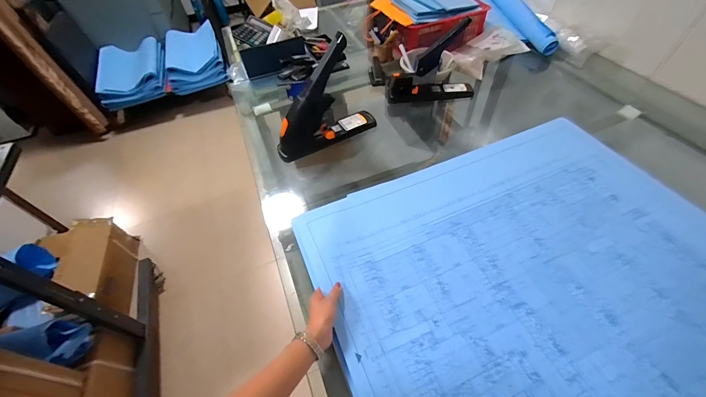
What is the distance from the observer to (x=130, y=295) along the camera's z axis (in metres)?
1.543

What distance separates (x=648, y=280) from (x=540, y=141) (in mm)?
424

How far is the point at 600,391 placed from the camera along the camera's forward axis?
511mm

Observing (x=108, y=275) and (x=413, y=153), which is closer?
(x=108, y=275)

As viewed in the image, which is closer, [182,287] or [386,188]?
[386,188]

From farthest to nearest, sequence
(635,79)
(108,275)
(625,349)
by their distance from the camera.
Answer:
(108,275) → (635,79) → (625,349)

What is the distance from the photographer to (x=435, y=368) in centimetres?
54.7

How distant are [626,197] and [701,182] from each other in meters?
0.583

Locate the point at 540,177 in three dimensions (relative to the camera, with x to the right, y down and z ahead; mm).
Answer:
(509, -56, 814)

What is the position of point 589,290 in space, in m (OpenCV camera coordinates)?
(0.486, 0.188, 0.617)

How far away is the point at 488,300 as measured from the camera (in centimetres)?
61.6

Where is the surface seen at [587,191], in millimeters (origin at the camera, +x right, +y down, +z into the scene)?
(618, -19, 790)

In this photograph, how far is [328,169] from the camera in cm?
208.0

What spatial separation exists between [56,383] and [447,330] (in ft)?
4.238

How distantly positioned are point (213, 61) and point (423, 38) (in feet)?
6.389

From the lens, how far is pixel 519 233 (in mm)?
707

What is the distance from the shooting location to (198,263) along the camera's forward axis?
5.953 ft

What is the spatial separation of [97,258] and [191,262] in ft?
1.463

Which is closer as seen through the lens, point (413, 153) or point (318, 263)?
point (318, 263)

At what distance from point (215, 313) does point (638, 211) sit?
1818mm

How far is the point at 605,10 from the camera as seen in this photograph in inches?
46.74

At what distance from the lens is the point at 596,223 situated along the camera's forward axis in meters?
0.732

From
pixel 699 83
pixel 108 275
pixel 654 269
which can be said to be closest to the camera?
pixel 654 269
